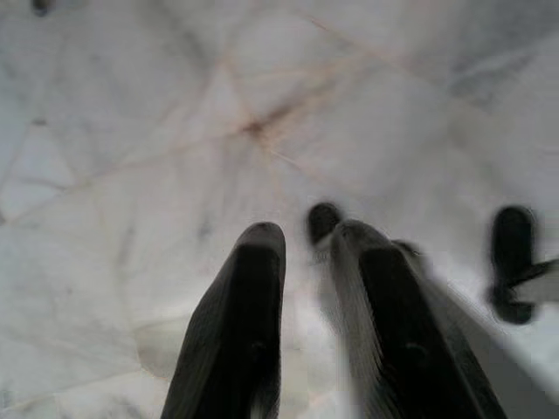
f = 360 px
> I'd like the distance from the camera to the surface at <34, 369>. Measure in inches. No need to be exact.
Around 31 inches.
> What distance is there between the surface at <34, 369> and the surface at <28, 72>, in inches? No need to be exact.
Around 27 inches.
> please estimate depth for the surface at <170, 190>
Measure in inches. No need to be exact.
Around 28 inches.
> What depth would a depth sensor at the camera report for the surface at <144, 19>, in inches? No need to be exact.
Around 31 inches.
